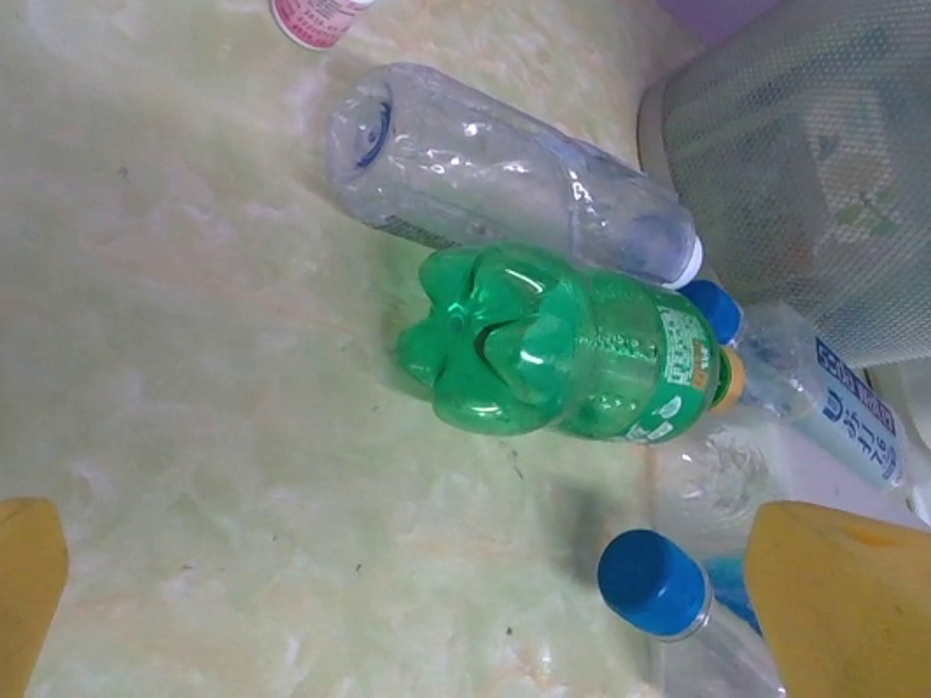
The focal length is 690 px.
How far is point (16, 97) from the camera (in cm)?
17.9
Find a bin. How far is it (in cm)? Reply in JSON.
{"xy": [816, 193], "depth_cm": 32.8}
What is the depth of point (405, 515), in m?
0.21
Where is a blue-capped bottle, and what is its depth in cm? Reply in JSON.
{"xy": [658, 583], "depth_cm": 21.9}
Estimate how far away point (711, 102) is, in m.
0.38
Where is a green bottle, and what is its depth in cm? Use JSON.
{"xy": [562, 350], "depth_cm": 19.7}
